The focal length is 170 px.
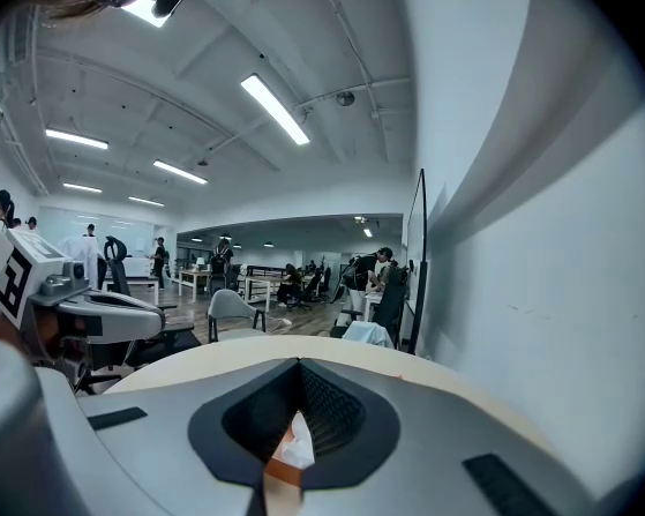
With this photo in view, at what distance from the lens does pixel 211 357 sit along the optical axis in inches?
16.82

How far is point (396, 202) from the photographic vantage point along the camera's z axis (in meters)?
2.964

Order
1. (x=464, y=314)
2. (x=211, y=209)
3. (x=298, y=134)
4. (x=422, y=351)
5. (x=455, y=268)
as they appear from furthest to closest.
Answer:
(x=211, y=209), (x=298, y=134), (x=422, y=351), (x=455, y=268), (x=464, y=314)

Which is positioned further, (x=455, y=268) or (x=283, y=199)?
(x=283, y=199)

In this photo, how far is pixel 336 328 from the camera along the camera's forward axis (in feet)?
5.965

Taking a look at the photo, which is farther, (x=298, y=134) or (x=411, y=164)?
(x=411, y=164)

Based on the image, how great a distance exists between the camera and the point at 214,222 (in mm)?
4631

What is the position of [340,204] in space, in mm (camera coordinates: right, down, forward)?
(364, -1028, 3327)

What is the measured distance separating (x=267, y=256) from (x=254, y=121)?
152.37 inches

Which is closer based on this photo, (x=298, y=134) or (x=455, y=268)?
(x=455, y=268)

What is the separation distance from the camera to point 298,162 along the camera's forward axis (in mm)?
3647

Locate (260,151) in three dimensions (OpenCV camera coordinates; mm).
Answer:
(-1249, -2244, 3215)

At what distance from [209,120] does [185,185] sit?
3454 millimetres

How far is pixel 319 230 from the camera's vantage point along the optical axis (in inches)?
213.20

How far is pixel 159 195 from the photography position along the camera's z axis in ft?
14.413

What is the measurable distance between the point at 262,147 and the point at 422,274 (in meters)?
3.617

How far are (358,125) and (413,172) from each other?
1.159 metres

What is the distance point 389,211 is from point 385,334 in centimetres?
229.5

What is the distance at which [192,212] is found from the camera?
5.148 meters

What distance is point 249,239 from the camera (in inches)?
219.75

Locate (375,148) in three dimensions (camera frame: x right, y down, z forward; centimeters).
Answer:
(100.3, -202.0, 292.6)

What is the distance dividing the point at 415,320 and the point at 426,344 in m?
1.071

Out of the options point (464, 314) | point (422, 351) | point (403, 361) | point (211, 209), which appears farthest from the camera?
point (211, 209)
